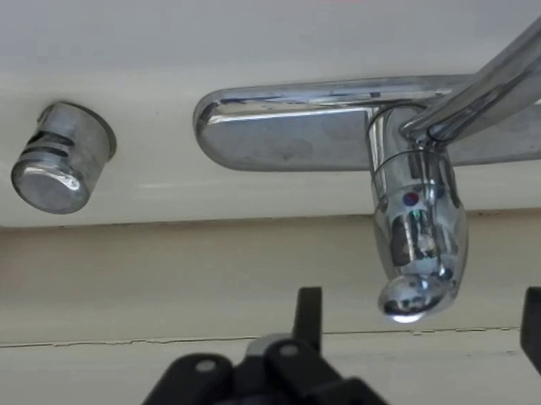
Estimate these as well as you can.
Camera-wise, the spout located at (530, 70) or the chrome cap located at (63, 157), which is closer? spout
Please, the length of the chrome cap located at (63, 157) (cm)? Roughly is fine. 7
